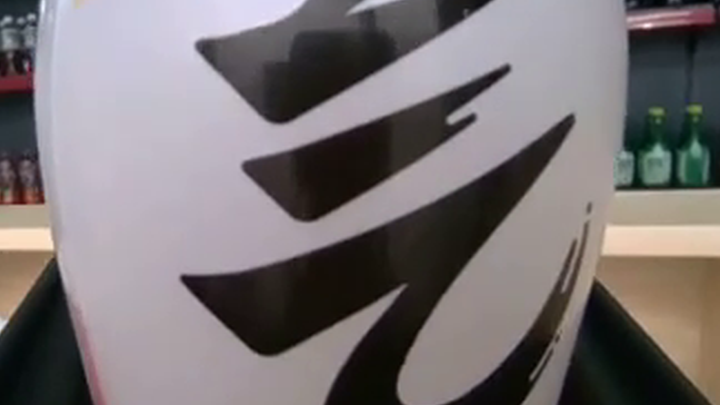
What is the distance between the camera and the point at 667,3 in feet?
6.103

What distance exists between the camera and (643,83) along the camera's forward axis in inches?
81.50

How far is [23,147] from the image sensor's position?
225.4 centimetres

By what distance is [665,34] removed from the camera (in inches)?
79.96

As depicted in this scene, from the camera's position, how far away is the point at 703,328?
1.783ft
